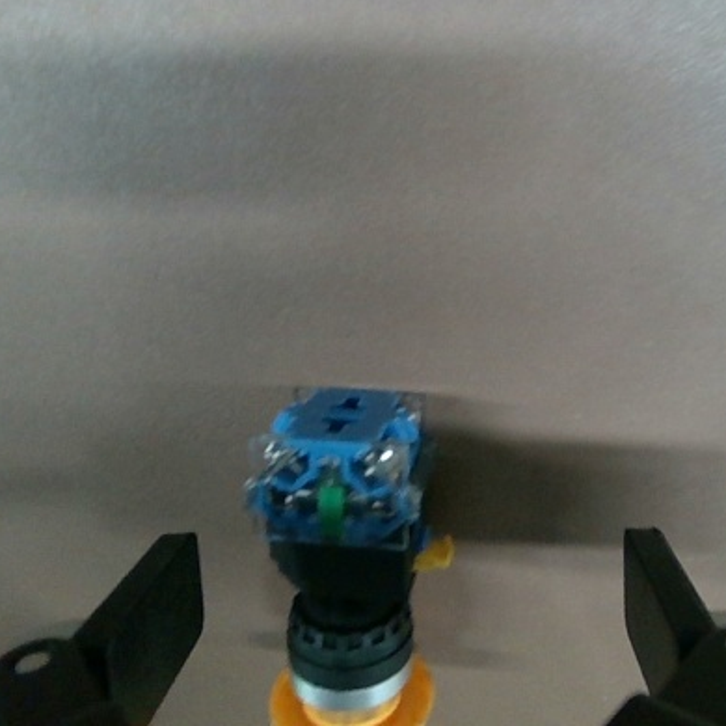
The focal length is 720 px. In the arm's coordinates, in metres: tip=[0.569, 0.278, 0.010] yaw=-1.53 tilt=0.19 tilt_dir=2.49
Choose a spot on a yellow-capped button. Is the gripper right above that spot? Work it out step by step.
Yellow-capped button: pixel (337, 484)
Where the gripper would land: (412, 544)
Gap right in the image ≈ -0.012 m
Gap up in the image ≈ 0.024 m
Image right, in the arm's axes = (cos(yaw), sin(yaw)) = (cos(-1.53), sin(-1.53)) = (0.041, -0.999)
Image up, in the arm's axes = (-sin(yaw), cos(yaw)) = (0.999, 0.041)
Move = gap right · image right + gap up · image up = -0.012 · (0.041, -0.999) + 0.024 · (0.999, 0.041) = (0.023, 0.013) m
Target = tip + move = (0.569, 0.278) + (0.023, 0.013) = (0.592, 0.291) m
Distance to move = √(0.023² + 0.013²) = 0.026 m
Lined up (within 0.02 m)? 0.026 ≥ 0.02, so no
